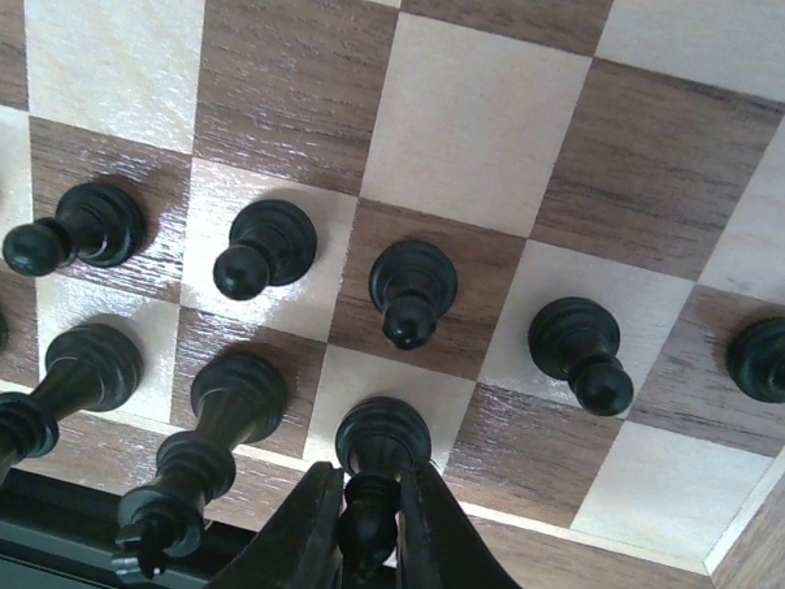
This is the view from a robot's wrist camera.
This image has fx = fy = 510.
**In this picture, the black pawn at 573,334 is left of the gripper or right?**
right

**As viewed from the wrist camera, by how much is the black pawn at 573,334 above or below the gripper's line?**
3.1 centimeters up

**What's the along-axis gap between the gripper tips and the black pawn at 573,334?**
approximately 0.6 centimeters

